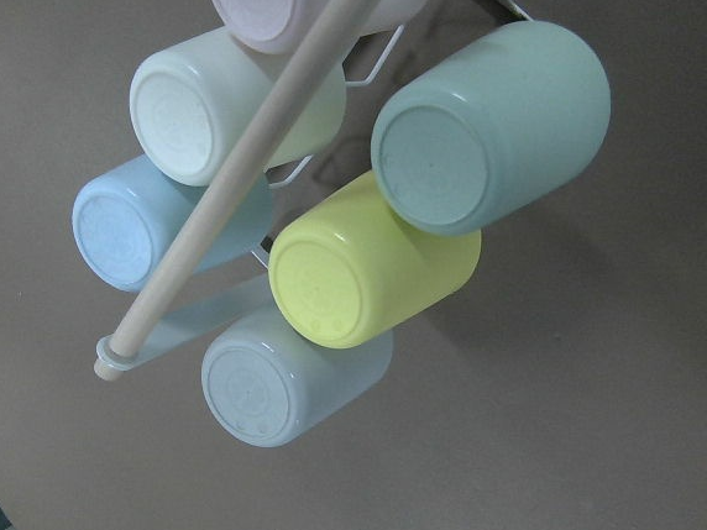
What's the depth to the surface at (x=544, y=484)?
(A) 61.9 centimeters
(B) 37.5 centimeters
B
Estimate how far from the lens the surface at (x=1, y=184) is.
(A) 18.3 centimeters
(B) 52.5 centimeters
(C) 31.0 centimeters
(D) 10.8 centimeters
B
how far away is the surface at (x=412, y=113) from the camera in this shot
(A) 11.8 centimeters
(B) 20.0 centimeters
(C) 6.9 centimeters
B
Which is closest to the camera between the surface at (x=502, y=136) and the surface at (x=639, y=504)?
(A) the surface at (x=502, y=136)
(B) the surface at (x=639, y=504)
A
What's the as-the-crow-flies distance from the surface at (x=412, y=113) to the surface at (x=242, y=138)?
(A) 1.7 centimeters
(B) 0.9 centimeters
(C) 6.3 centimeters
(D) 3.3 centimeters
C
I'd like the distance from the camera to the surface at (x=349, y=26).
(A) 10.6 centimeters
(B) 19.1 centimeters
B
